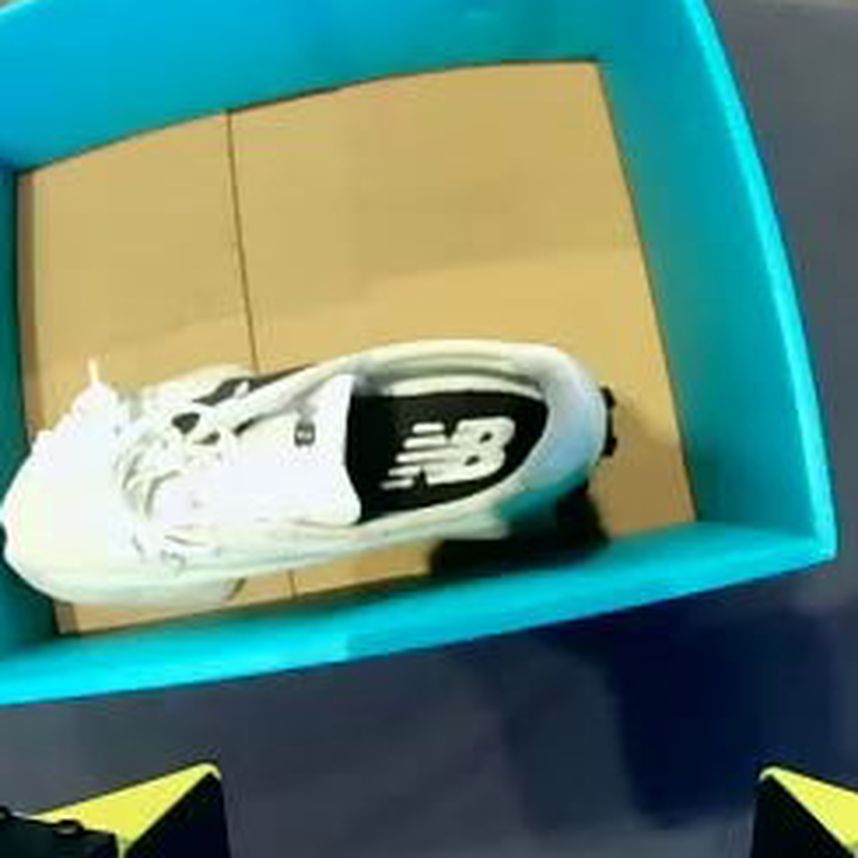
Assess: is the shoe too wide for a finger spread of 5.3 inches? Reply YES or NO. Answer: NO.
Would moving the shoe left or right bring it to the horizontal centre of the image? Answer: right
